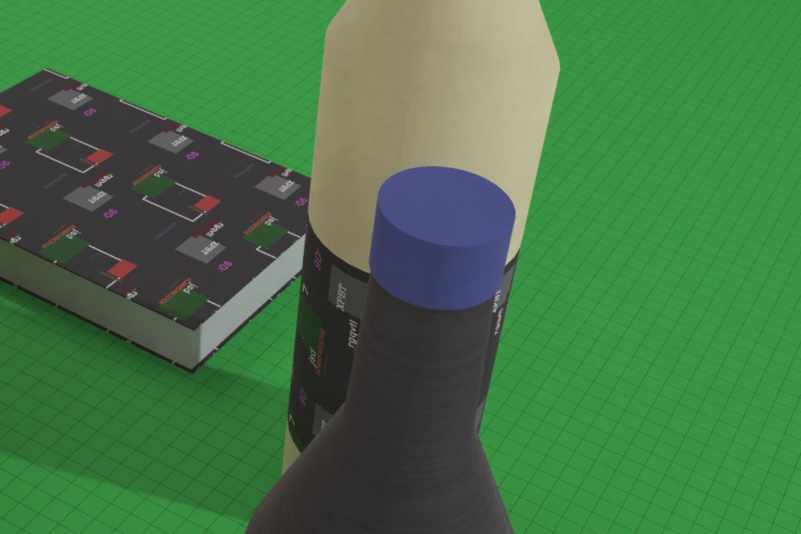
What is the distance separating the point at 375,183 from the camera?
47.5 centimetres

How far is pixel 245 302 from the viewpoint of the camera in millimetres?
698

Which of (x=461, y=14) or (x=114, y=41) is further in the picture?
(x=114, y=41)

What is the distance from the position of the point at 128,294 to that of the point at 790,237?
0.429 metres

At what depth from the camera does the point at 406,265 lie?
274mm

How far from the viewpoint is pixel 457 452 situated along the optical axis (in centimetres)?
31.0

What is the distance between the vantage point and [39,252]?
68.4 centimetres

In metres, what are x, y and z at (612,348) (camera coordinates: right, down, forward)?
(0.118, 0.045, 0.728)

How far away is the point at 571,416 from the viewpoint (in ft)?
2.228

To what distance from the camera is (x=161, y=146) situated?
0.779 meters

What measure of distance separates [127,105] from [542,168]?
0.896ft

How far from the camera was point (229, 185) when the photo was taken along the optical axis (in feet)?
2.477

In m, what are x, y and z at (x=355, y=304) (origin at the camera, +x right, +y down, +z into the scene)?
(-0.018, 0.015, 0.510)

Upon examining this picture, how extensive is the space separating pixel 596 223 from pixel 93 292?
32.2 cm

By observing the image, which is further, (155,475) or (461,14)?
(155,475)

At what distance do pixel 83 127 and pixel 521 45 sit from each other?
40.2cm

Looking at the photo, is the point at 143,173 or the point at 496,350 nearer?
the point at 496,350

